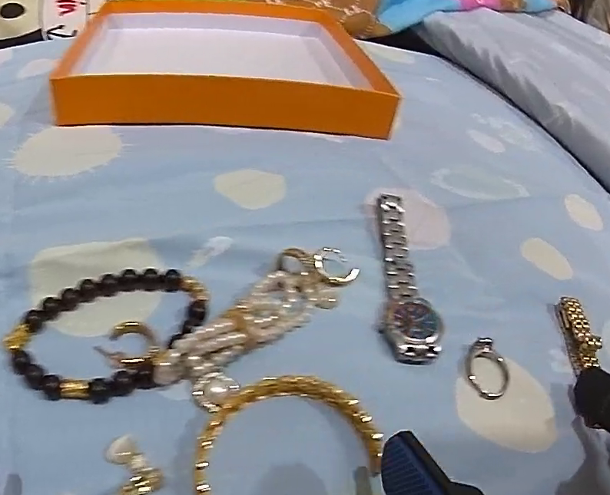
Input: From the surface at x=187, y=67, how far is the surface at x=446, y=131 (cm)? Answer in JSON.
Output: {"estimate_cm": 19}
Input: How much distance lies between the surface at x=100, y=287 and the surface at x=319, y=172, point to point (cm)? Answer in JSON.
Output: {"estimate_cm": 13}
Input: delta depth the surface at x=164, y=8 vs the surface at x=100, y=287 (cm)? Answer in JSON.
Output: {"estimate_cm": 23}
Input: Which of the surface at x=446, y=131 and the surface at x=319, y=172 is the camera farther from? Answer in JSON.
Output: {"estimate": "surface at x=446, y=131"}
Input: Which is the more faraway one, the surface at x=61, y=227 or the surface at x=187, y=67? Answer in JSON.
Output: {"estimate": "surface at x=187, y=67"}
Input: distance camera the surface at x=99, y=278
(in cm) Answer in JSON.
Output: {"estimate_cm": 17}
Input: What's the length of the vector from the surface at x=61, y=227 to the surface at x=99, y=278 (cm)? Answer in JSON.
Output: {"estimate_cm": 4}
